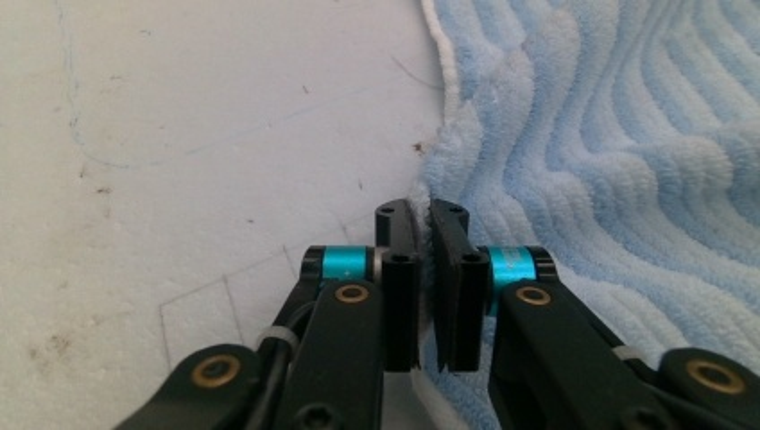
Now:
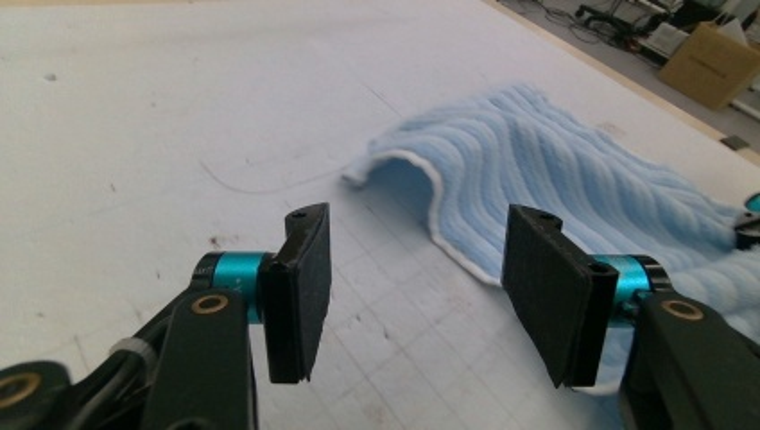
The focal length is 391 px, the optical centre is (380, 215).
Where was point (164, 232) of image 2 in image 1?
[361, 136]
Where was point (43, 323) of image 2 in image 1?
[254, 229]
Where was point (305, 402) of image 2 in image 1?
hidden
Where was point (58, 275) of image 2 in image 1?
[262, 180]
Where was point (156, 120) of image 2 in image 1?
[341, 16]
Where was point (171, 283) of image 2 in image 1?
[374, 196]
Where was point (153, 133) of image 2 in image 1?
[339, 30]
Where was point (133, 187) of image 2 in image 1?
[325, 88]
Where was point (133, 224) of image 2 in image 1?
[329, 128]
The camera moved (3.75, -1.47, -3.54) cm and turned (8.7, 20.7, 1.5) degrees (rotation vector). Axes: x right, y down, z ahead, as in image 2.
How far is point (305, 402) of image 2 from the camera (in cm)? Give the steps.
Same point in image 1: hidden, so can't triangulate
Depth ≈ 14.3 cm
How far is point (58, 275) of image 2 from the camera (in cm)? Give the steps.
Same point in image 1: (262, 180)
Lens distortion: small
With the camera's turn undone = (262, 180) rotated by (-8.7, -20.7, -1.5) degrees = (80, 245)
Disparity in y = 245 − 275 = -30 px
Pixels from centre = 245 − 215 = 30 px
Depth = (focal length × move down − pixels from centre × move ahead) ÷ disparity = (391 × (-1.47) − 30 × (-3.54)) ÷ (-30) = (-574.77 − (-106.2)) ÷ (-30) = -468.57 ÷ (-30) = 15.6 cm
